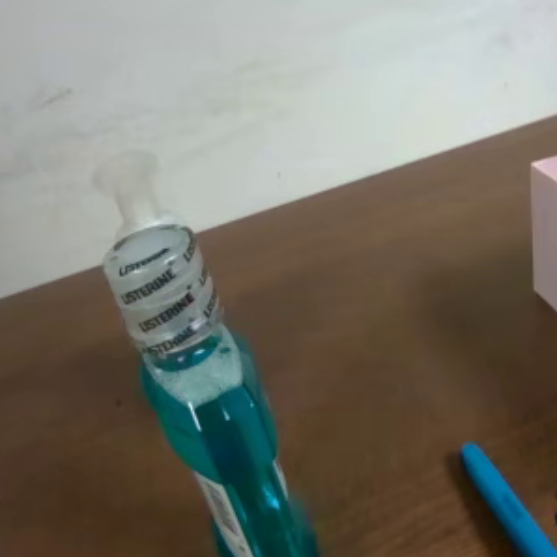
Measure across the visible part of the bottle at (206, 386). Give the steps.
Physical span ≈ 3.7 cm
Edges: (153, 405), (255, 369)
Apparent span = √((255 − 153)² + (405 − 369)²) = 108 px
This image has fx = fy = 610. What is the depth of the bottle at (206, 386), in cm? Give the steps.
Distance = focal length × physical span / apparent span = 610 × 3.7 / 108 = 20.9 cm
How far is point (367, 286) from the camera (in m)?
0.466
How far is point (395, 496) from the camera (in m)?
0.297
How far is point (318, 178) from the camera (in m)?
0.643
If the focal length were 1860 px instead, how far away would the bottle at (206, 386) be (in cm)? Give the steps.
Distance = focal length × physical span / apparent span = 1860 × 3.7 / 108 = 63.7 cm
